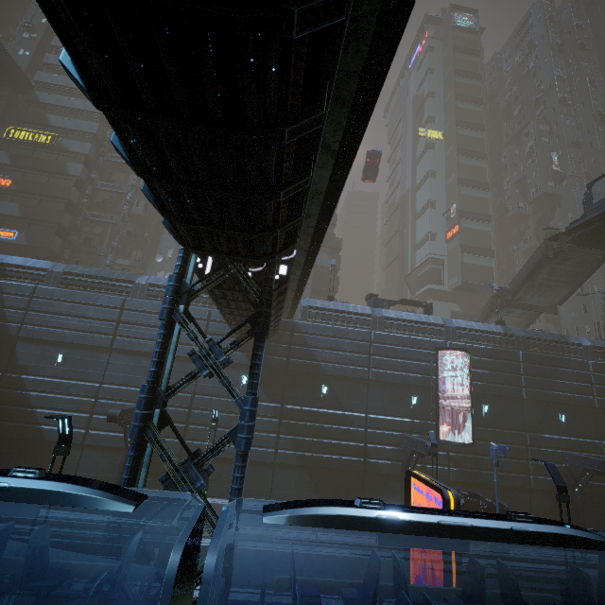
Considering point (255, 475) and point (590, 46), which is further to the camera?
point (590, 46)

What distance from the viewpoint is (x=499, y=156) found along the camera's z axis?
200ft

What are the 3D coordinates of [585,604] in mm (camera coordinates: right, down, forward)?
(5202, 5550, 5559)

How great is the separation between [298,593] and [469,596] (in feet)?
12.0

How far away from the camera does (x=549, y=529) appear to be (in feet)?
17.0

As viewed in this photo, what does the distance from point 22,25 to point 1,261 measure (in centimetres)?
4139

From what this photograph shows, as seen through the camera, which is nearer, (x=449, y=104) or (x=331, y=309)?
(x=331, y=309)

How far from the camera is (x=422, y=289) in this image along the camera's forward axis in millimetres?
48531

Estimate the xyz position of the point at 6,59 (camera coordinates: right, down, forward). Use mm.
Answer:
(-32789, -26932, 33469)

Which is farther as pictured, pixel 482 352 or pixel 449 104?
pixel 449 104

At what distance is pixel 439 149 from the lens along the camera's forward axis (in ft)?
176

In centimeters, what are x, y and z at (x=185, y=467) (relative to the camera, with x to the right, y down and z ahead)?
(-284, 401, 735)

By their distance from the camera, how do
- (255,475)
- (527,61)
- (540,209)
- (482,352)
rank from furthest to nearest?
1. (527,61)
2. (540,209)
3. (482,352)
4. (255,475)

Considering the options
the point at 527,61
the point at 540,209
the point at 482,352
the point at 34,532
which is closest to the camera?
the point at 34,532

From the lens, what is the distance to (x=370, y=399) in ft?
71.2

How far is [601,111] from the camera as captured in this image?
5322 centimetres

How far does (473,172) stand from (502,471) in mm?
46174

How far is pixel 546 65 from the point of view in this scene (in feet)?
184

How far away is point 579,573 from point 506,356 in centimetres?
2062

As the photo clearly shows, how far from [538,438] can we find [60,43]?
66322 mm

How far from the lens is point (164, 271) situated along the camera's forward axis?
115ft

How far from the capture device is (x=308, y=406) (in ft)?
69.9

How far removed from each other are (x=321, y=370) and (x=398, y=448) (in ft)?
24.4
